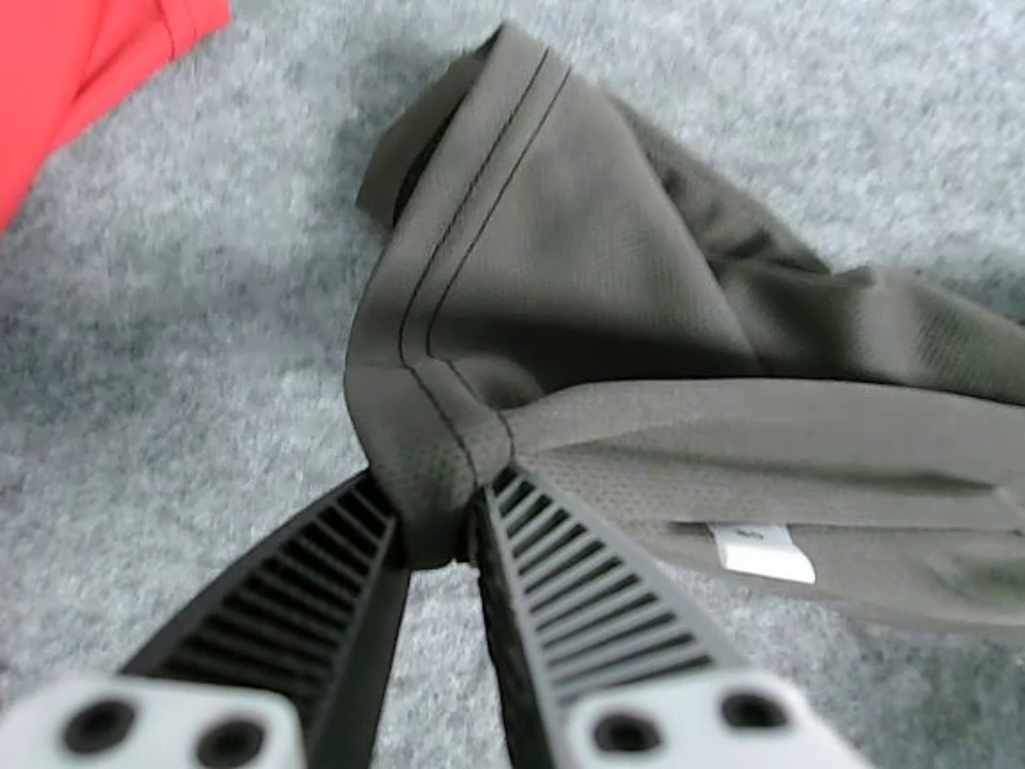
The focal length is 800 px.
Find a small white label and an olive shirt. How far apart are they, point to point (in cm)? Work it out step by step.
Small white label: at (762, 552), depth ~ 18.2 cm
Olive shirt: at (621, 289), depth ~ 19.0 cm
Offset across the image ~ 6.7 cm
Depth offset = 19.0 - 18.2 = 0.8 cm
Distance = sqrt(offset across the image**2 + depth offset**2) = sqrt(6.7**2 + 0.8**2) = 6.7 cm
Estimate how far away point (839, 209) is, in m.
0.215
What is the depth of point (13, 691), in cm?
17.5
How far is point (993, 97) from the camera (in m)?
0.227
